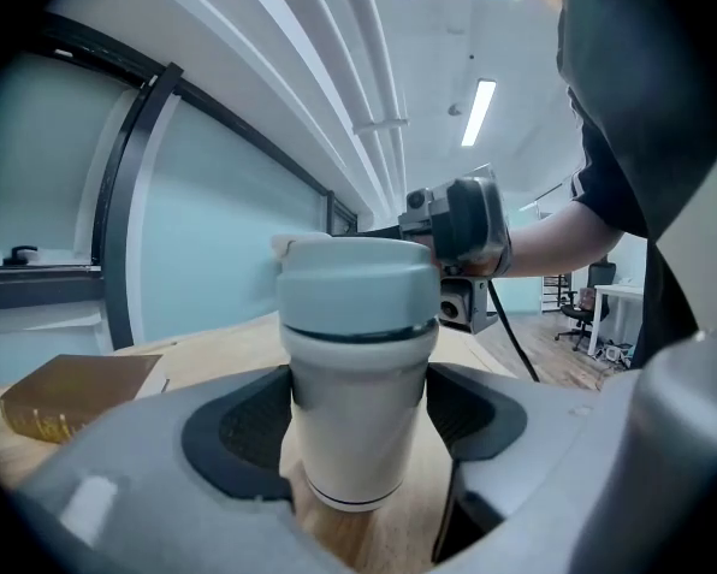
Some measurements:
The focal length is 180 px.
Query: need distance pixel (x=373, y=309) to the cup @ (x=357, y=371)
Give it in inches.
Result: 1 in.
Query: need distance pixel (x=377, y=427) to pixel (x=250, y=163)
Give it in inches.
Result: 54 in.
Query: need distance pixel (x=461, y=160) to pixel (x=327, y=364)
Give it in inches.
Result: 173 in.
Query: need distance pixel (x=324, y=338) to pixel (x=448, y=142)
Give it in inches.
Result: 151 in.
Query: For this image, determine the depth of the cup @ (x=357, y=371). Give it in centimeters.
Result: 6 cm.
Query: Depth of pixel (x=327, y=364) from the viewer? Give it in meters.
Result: 0.07 m.
